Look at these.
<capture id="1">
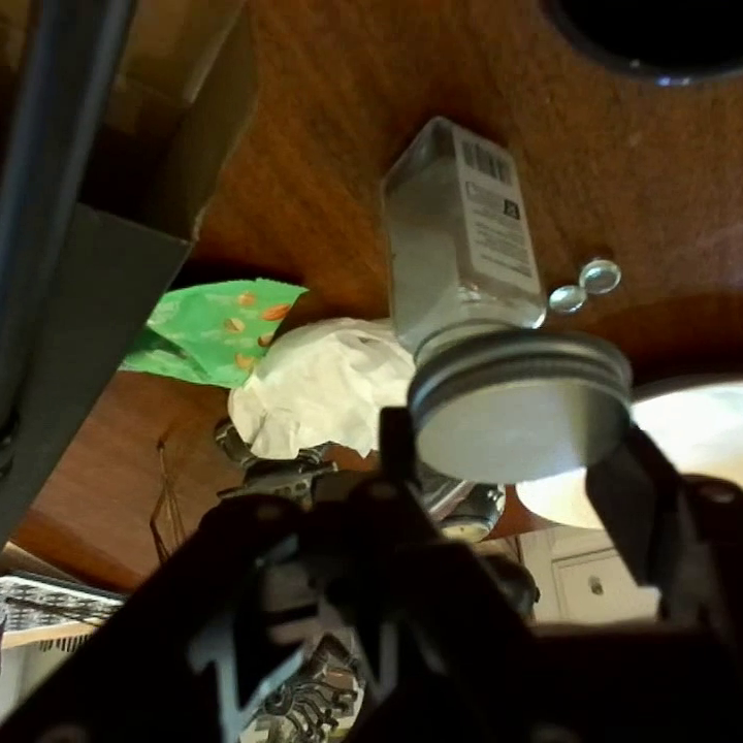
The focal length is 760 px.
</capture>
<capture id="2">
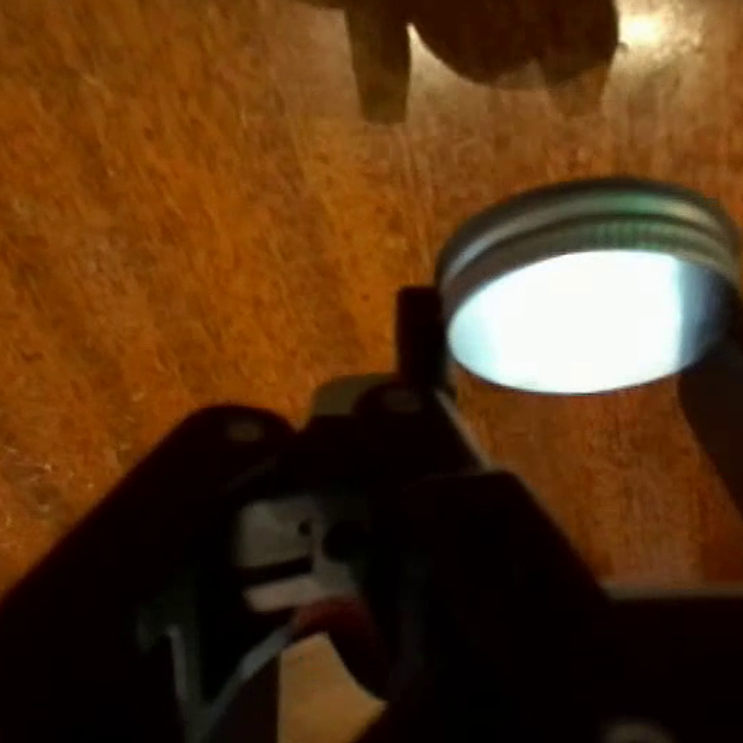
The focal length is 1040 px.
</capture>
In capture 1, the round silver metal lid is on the right.
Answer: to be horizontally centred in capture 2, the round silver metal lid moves left.
